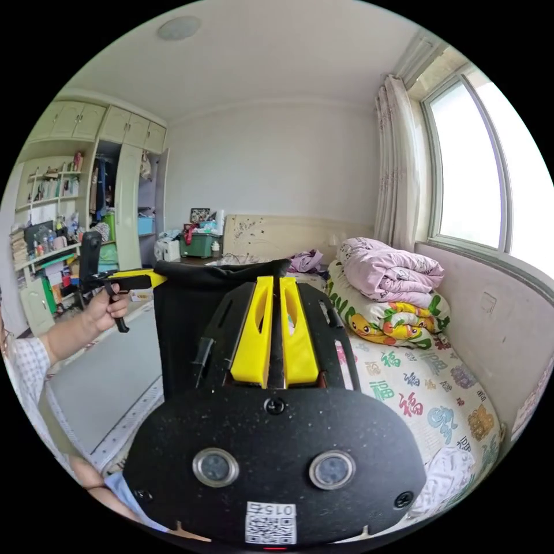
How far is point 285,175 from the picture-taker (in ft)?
5.876

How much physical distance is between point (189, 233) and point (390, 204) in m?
2.272

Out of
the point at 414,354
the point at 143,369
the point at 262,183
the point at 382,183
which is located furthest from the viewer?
the point at 262,183

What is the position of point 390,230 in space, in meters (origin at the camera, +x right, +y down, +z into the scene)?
(1.148, -0.510, 1.357)

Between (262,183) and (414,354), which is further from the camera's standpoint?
(262,183)

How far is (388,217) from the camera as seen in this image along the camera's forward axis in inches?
53.38

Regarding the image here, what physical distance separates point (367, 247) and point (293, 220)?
1.140m

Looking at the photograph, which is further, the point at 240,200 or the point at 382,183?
the point at 240,200

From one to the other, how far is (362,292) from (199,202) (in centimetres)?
227.9

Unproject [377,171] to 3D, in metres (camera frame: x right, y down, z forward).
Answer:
(1.328, -1.427, 1.598)

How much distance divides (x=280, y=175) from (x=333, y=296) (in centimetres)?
163.5

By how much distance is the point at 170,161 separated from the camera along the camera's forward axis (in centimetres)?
181.5

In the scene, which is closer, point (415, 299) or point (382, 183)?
point (415, 299)

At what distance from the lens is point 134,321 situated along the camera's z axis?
0.687m

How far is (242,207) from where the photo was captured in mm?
1972

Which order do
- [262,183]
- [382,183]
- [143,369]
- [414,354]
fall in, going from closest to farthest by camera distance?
[143,369]
[414,354]
[382,183]
[262,183]

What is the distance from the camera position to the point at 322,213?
6.192 feet

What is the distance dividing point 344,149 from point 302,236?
1308 millimetres

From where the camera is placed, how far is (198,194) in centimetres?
196.7

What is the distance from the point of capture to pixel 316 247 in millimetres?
1979

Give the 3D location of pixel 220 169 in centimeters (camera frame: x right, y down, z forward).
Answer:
(-73.9, -150.8, 183.3)

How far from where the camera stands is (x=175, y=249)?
1.856 meters

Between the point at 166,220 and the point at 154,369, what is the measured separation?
2.438 metres
